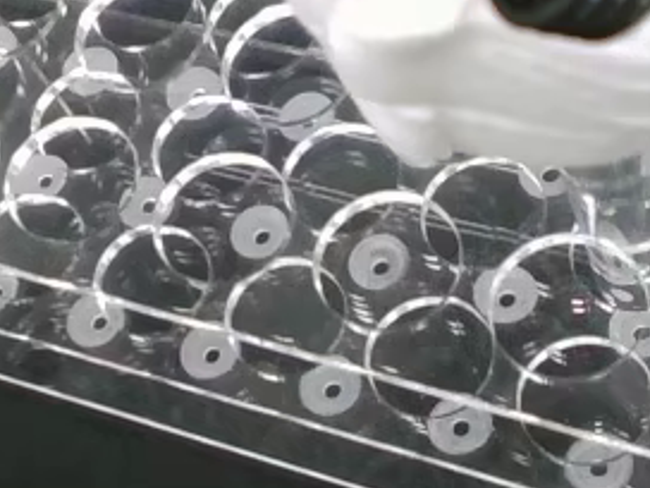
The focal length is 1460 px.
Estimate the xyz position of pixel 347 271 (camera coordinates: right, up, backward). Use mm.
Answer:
(4, -5, -257)

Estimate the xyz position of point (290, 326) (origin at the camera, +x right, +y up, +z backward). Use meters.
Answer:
(-0.006, -0.014, -0.255)

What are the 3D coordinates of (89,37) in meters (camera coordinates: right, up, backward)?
(-0.046, 0.040, -0.287)

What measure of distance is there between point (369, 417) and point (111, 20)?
9.9 cm

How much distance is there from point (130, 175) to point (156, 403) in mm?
45

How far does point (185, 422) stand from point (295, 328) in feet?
0.084

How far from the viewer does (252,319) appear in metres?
0.257

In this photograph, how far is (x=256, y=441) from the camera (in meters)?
0.250

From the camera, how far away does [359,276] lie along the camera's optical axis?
0.256 meters

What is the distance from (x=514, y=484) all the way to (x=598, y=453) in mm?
14

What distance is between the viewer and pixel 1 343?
27.1cm

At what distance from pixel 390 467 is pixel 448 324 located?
1.04 inches

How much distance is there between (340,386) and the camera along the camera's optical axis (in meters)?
0.249

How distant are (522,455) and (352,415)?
3.0 cm

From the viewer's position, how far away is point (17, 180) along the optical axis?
0.281 metres

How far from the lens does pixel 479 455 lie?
9.38 inches

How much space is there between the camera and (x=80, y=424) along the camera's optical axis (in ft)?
0.855

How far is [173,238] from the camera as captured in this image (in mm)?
268
